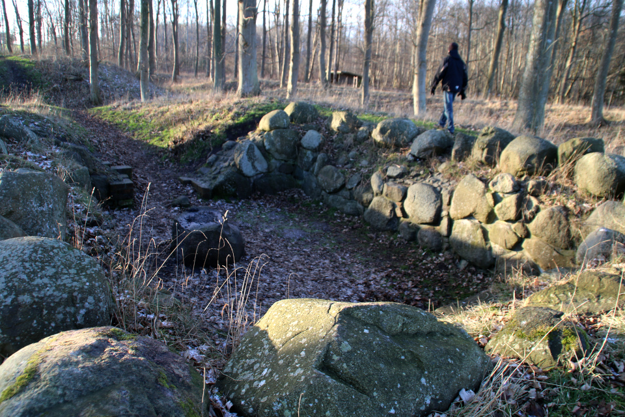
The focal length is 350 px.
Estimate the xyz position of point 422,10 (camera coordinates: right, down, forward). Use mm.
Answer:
(4126, -7456, 13016)

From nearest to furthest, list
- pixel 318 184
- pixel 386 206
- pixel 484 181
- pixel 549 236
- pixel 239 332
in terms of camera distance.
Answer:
1. pixel 239 332
2. pixel 549 236
3. pixel 484 181
4. pixel 386 206
5. pixel 318 184

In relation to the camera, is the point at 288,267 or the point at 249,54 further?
the point at 249,54

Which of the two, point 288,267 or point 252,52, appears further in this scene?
point 252,52

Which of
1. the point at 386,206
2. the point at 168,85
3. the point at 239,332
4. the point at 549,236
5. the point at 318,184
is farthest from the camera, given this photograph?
the point at 168,85

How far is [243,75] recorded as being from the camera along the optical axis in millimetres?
13031

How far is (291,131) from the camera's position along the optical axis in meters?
9.07

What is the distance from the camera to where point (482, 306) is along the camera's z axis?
13.8 feet

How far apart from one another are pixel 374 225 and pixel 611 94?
23.2 meters

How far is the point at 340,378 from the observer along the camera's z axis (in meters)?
1.97

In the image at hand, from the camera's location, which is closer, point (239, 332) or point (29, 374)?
point (29, 374)

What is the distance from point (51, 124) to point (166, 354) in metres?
8.62

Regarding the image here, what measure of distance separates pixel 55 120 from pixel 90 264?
818 centimetres

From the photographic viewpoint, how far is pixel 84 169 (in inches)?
248

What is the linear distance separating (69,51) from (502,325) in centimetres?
3016

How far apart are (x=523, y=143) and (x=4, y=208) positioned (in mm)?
7110

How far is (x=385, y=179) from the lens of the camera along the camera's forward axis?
7383 mm

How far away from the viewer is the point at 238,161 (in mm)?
8539

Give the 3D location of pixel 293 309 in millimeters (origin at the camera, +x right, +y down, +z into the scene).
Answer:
(-138, 748, 2574)

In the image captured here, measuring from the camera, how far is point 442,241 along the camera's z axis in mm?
6273

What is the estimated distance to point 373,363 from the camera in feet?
6.81

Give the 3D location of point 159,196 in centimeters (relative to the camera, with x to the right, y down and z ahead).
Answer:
(-347, -27, 784)

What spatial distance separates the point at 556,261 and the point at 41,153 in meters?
8.76
